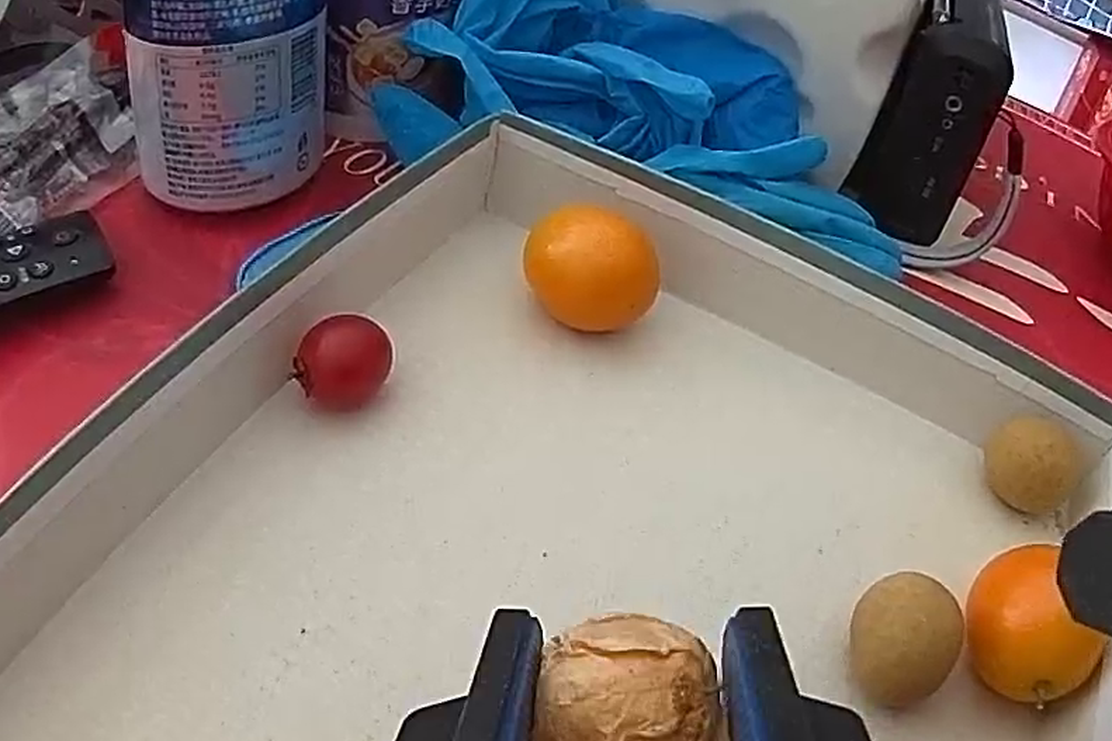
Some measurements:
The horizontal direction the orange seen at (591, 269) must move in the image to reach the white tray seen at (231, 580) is left.
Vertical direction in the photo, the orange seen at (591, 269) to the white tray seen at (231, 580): down.
